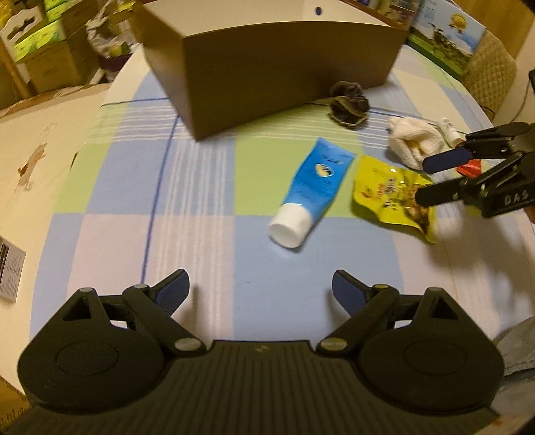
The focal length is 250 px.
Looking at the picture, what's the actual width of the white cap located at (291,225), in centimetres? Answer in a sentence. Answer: Measured across, the white cap located at (291,225) comes to 2.8 centimetres.
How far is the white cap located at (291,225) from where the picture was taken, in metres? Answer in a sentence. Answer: Along the camera's viewing axis, the white cap located at (291,225) is 0.182 metres out.
